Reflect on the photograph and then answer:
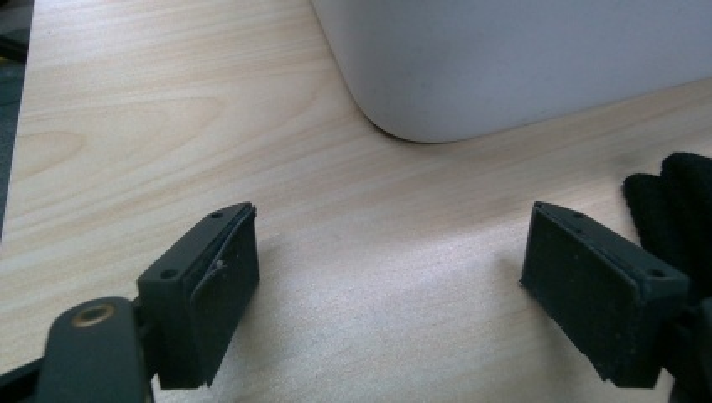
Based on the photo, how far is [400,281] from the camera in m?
0.10

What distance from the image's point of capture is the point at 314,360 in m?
0.09

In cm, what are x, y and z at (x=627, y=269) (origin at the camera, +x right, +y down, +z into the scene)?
(4.6, 1.2, 6.1)

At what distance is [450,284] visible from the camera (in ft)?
0.33

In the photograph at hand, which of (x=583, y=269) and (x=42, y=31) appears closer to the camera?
(x=583, y=269)

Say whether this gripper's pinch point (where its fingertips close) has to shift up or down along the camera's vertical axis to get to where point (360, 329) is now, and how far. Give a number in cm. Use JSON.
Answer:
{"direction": "down", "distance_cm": 2.6}

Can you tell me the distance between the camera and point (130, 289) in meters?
0.10

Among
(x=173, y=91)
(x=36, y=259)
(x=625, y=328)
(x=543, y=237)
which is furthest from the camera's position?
(x=173, y=91)

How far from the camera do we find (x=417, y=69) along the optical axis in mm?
93

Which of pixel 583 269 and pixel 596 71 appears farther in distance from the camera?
pixel 596 71

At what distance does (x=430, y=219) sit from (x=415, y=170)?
1.8cm

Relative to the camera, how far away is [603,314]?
0.07 metres

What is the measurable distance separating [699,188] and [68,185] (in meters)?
0.18

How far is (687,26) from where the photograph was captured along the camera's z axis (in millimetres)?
100

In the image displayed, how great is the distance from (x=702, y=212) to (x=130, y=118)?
179mm

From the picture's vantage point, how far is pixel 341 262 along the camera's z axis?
0.10m

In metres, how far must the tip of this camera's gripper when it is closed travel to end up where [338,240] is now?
0.02

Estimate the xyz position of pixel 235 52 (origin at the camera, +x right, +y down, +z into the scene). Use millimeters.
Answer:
(-49, -61, 148)

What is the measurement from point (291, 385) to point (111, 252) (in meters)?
0.07

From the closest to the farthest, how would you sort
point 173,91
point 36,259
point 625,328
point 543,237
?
point 625,328 < point 543,237 < point 36,259 < point 173,91

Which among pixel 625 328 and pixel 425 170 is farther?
pixel 425 170

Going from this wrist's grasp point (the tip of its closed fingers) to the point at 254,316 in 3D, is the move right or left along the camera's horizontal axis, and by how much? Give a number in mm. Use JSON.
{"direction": "left", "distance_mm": 37}

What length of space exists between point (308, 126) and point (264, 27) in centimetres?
6.0

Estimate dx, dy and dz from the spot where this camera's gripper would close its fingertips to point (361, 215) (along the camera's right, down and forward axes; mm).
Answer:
(-8, -3, -1)

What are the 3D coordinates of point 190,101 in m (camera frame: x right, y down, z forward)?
(-0.061, -0.037, 0.134)

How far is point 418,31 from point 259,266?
2.92 inches

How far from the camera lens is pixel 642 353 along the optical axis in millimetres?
61
